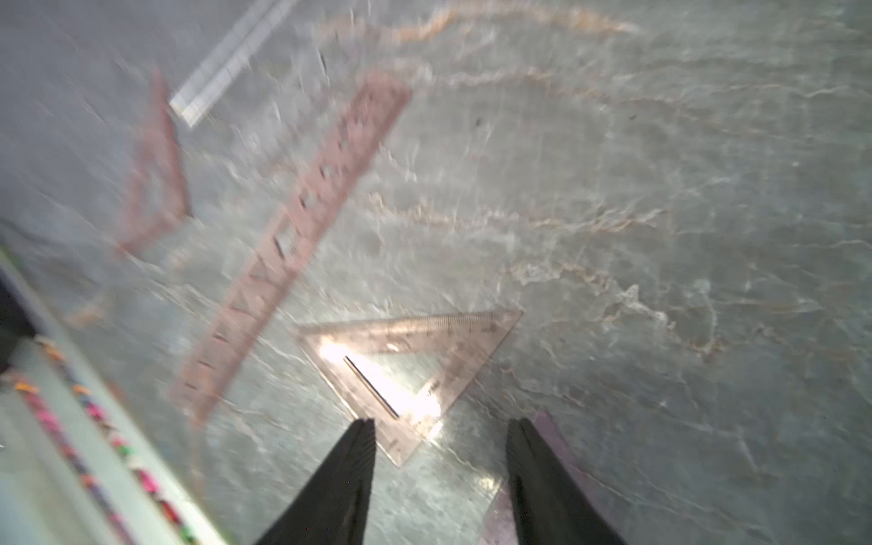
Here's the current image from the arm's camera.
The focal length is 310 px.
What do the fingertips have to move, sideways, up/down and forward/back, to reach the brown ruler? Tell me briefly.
8.2 cm to the left, 2.1 cm up and 9.5 cm forward.
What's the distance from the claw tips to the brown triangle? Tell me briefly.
The fingertips are 5.5 cm from the brown triangle.
